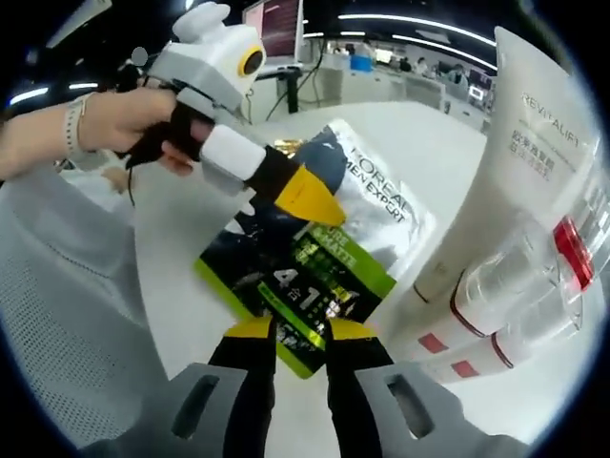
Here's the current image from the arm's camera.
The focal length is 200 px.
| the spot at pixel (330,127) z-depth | 5.2 inches. |
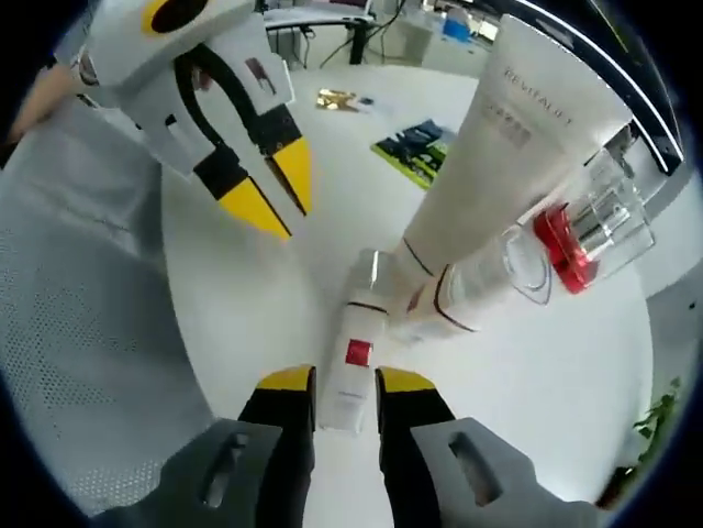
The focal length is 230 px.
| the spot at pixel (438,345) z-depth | 6.6 inches. |
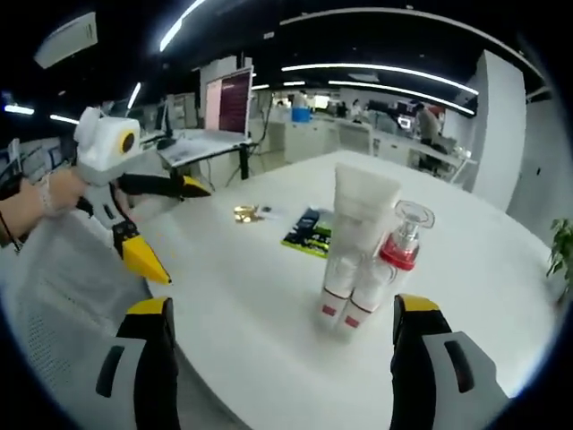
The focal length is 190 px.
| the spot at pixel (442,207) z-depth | 19.3 inches. |
